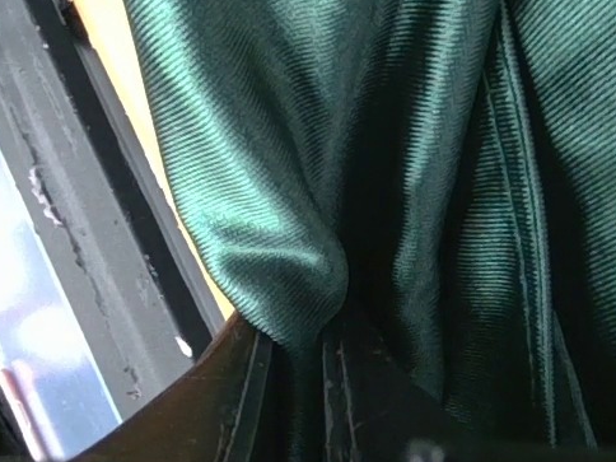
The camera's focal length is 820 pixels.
**Question:** Point to the cloth. Answer 'absent' if you can't see it.
**Answer:** (x=308, y=335)

**Question:** which is deeper pixel (x=173, y=222) or pixel (x=83, y=318)
**Answer:** pixel (x=83, y=318)

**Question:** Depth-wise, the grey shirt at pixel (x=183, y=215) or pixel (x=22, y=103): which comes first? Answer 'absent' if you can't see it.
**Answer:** absent

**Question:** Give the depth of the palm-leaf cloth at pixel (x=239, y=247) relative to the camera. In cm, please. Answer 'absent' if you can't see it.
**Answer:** absent

